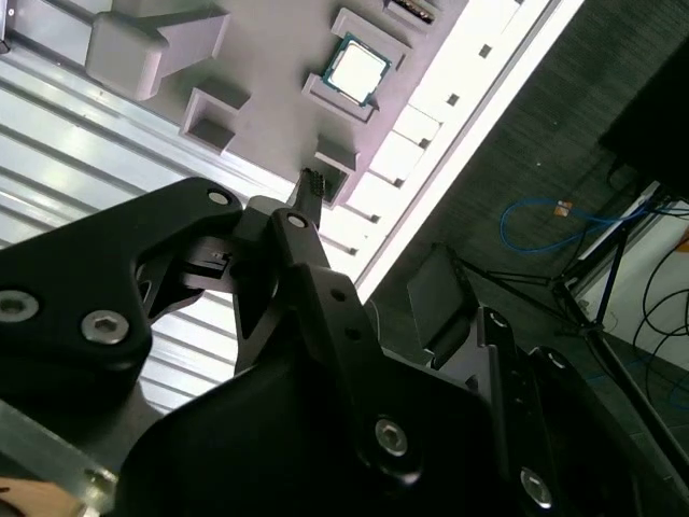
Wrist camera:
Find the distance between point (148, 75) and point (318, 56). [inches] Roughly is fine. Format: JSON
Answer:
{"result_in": 6}
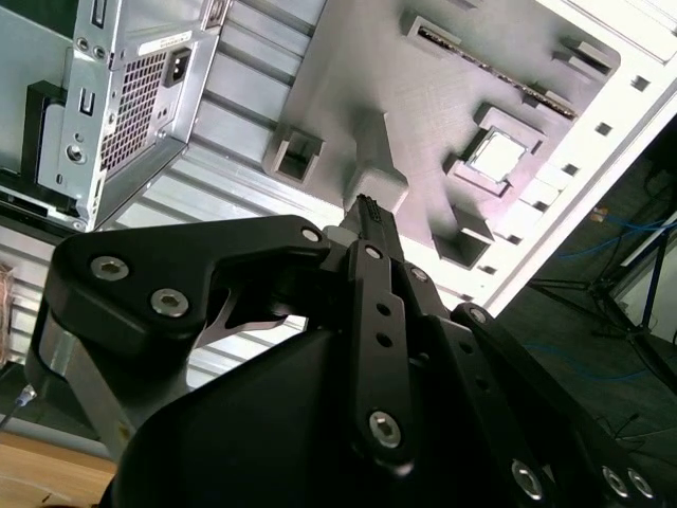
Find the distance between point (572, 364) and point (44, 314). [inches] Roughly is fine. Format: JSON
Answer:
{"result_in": 75}
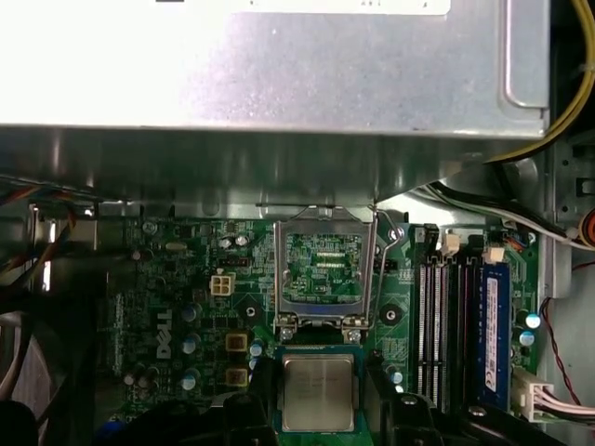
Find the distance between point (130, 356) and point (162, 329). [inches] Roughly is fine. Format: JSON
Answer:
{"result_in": 1}
